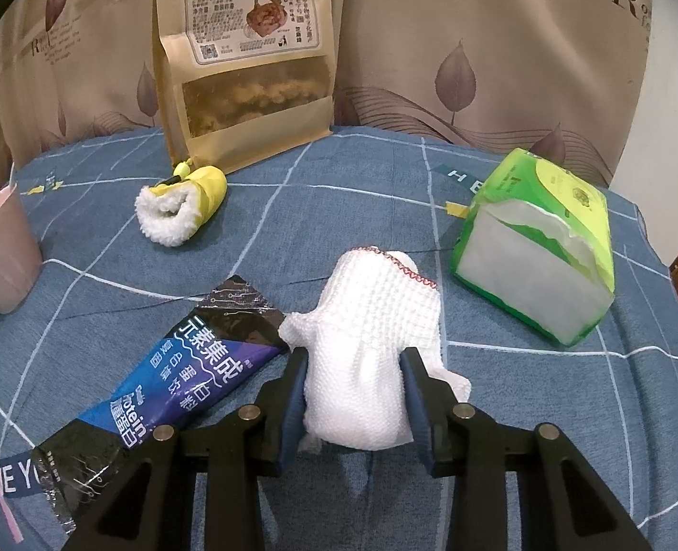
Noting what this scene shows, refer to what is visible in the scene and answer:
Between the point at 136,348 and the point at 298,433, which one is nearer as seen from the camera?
the point at 298,433

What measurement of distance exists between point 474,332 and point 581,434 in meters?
0.09

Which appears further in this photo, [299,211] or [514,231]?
[299,211]

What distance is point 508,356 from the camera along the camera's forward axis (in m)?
0.14

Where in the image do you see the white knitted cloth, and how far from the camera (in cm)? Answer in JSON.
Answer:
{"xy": [372, 338], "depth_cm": 10.7}

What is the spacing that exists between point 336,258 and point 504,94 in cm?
30.5

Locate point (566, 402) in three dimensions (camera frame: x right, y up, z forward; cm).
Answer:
(12.3, -6.9, 11.3)

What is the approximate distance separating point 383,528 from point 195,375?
9.8 cm

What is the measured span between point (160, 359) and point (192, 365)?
0.02 meters

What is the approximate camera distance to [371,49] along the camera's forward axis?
0.27 m

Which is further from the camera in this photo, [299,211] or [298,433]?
[299,211]

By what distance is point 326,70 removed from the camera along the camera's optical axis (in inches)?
10.05

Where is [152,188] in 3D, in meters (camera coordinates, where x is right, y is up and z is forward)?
(-0.123, 0.057, 0.159)

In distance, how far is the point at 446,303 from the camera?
0.518ft

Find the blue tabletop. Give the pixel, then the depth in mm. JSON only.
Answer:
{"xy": [540, 390], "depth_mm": 120}

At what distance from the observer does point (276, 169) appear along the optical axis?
0.821ft

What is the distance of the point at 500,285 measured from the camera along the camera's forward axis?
14.6 cm

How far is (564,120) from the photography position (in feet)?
0.83

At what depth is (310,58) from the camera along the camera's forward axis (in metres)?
0.23
